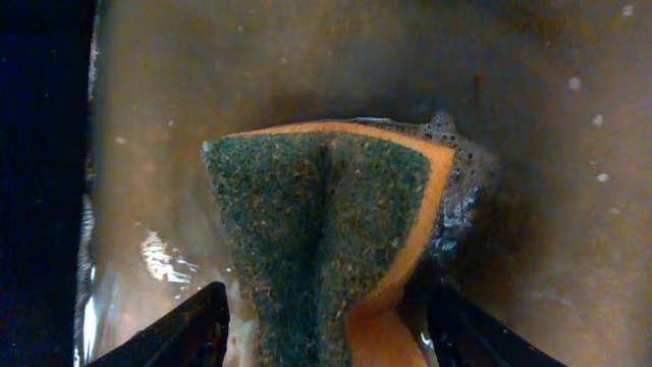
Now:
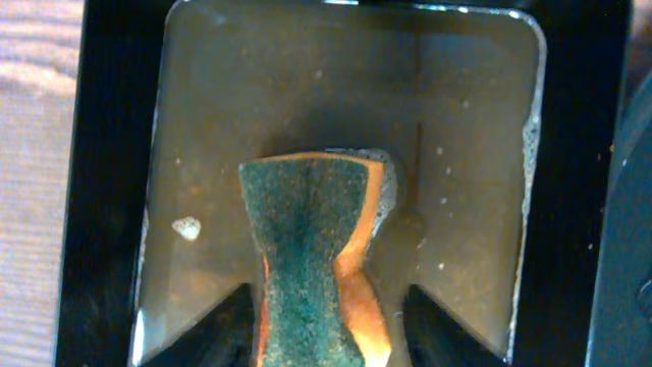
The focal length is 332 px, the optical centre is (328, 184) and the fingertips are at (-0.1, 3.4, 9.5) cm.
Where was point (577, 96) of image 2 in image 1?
out of view
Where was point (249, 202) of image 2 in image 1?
[221, 207]
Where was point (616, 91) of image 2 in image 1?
out of view
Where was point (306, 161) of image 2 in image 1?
[320, 138]
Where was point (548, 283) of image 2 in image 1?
out of view
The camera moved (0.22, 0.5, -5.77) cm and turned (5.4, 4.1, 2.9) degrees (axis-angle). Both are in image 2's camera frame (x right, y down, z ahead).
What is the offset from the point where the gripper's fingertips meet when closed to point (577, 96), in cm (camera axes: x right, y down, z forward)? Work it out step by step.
Same point in image 1: out of view, so can't triangulate
Estimated depth ≈ 12.2 cm
Right of the camera ≈ 9.3 cm
Down from the camera ≈ -3.3 cm
Offset = (right, down, depth) - fingertips = (9.3, -3.3, 12.2) - (-0.1, 3.4, 9.5) = (9.4, -6.7, 2.7) cm
Between the fingers? no
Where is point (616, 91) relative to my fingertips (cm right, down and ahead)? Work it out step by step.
Same point in image 1: out of view, so can't triangulate
Estimated depth ≈ 10.5 cm
Right of the camera = (x - centre x) · depth / focal length = (616 - 328) · 10.5 / 332 = 9.1 cm
Down from the camera = (y - centre y) · depth / focal length = (91 - 184) · 10.5 / 332 = -2.9 cm
Offset = (right, down, depth) - fingertips = (9.1, -2.9, 10.5) - (-0.1, 3.4, 9.5) = (9.2, -6.3, 1.0) cm
Between the fingers? no
